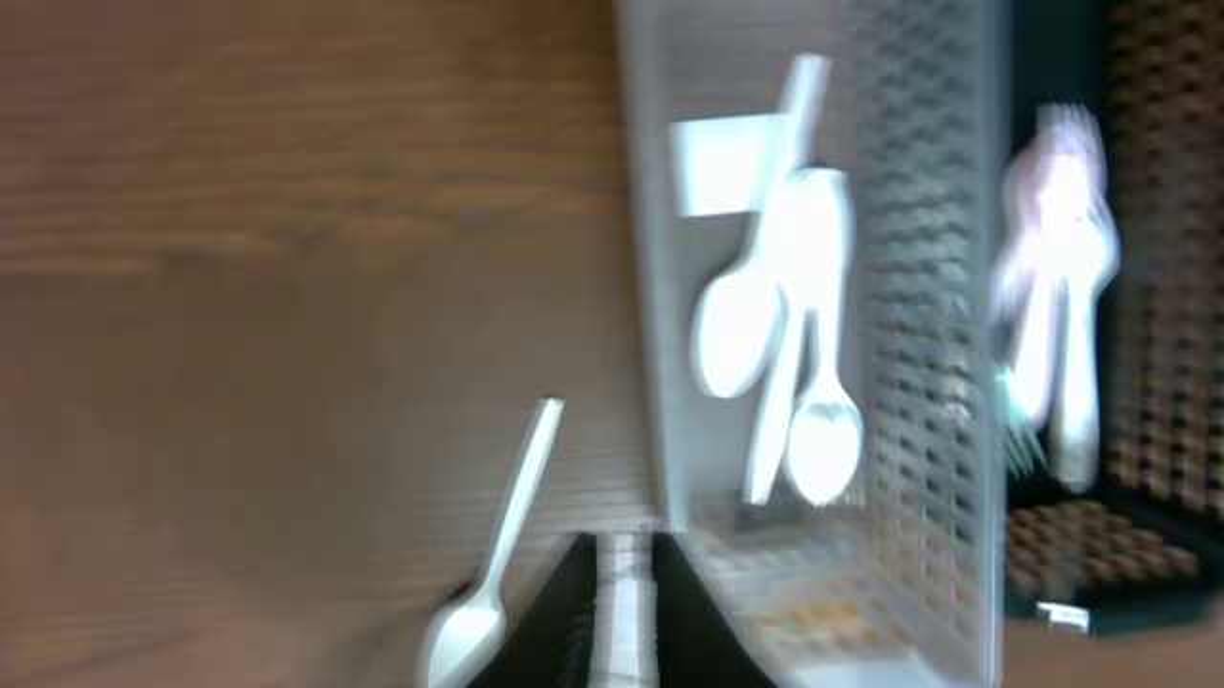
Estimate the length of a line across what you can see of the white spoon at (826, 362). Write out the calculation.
Real span ≈ 16.8 cm
Endpoints: (820, 503), (836, 171)
Span in pixels = √((836 - 820)² + (503 - 171)²) = 332 px
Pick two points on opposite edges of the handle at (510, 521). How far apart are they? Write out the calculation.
Real span ≈ 10.9 cm
Endpoints: (486, 595), (552, 397)
Span in pixels = √((552 - 486)² + (595 - 397)²) = 209 px
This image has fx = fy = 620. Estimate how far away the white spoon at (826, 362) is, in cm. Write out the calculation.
Distance = focal length · real span / span in pixels = 620 · 16.8 / 332 = 31.4 cm
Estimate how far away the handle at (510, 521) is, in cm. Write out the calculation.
Distance = focal length · real span / span in pixels = 620 · 10.9 / 209 = 32.3 cm
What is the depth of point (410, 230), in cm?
29.5
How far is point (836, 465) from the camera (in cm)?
32.0
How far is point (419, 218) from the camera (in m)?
0.29
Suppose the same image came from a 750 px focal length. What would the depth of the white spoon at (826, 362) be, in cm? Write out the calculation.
Distance = focal length · real span / span in pixels = 750 · 16.8 / 332 = 38.0 cm
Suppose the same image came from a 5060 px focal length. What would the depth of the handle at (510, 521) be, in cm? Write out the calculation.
Distance = focal length · real span / span in pixels = 5060 · 10.9 / 209 = 263.9 cm
